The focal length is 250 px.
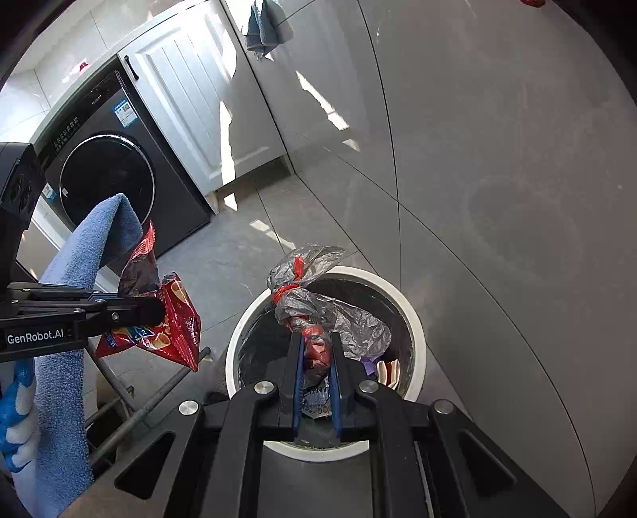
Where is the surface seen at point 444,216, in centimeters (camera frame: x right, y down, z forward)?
(14.4, -6.7, 23.9)

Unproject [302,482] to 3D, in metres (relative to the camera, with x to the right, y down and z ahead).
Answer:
(-0.025, 0.439, 0.391)

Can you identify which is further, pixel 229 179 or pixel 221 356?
pixel 229 179

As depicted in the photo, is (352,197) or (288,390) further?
(352,197)

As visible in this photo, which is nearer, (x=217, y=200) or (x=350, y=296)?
(x=350, y=296)

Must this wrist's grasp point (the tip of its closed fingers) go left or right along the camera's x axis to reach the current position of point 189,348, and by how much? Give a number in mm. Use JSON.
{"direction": "left", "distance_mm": 84}

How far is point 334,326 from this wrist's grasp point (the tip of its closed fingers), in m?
0.01

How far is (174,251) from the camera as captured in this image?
1000mm

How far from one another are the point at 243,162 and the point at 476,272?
3.190ft

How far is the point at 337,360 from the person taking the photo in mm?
95

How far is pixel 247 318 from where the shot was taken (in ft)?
1.10

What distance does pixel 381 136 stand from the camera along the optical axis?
265 mm

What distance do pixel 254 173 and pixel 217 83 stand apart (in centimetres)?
53.7

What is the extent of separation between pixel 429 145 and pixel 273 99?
690 mm

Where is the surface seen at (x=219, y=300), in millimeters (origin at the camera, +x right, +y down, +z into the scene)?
(-303, 72, 748)

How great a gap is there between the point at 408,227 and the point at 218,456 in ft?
1.17

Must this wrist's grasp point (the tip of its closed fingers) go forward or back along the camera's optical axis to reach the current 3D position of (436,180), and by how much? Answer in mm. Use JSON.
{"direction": "forward", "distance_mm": 89}

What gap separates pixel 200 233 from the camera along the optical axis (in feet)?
3.32

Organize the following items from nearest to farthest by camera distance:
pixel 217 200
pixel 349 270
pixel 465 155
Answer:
pixel 465 155
pixel 349 270
pixel 217 200

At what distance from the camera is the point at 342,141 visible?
1.278ft

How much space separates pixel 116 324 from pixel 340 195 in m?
0.58

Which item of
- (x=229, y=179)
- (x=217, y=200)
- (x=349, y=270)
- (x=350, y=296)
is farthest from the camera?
(x=217, y=200)

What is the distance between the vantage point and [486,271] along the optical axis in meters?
0.21

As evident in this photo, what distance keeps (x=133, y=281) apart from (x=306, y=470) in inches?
19.93

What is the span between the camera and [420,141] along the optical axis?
20.3 centimetres

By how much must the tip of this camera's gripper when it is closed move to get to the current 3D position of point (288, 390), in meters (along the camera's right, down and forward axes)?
(-0.010, 0.002, -0.051)

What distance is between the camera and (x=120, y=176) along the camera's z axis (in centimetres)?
66.9
